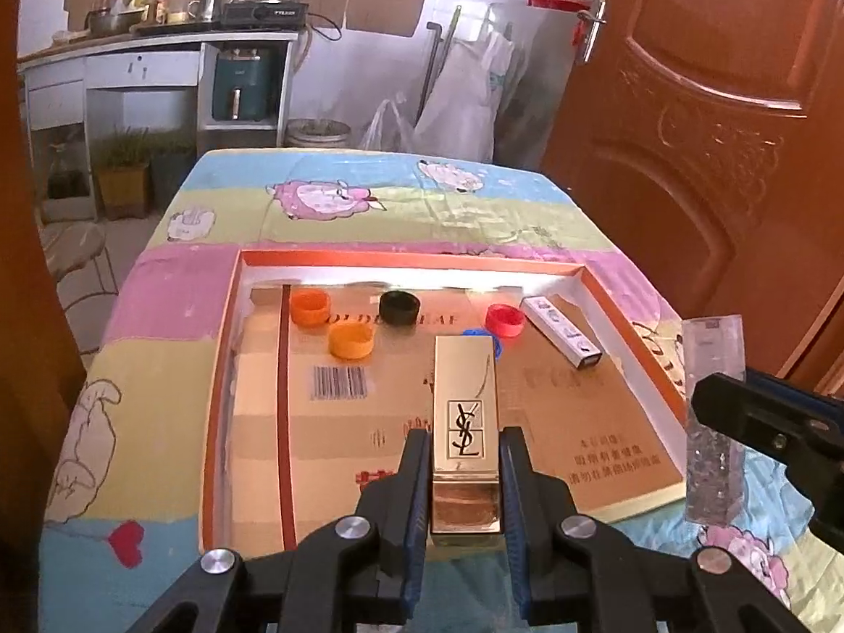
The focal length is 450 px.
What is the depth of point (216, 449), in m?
0.195
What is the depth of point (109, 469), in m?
0.172
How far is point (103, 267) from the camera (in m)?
1.105
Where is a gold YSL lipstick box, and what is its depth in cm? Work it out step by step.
Pixel: (465, 423)
Edges: (432, 440), (498, 440)
Size in pixels = 498 − 432 = 66 px
Actual size ≈ 1.7 cm
Depth = focal length × actual size ÷ size in pixels = 450 × 1.7 ÷ 66 = 11.6 cm
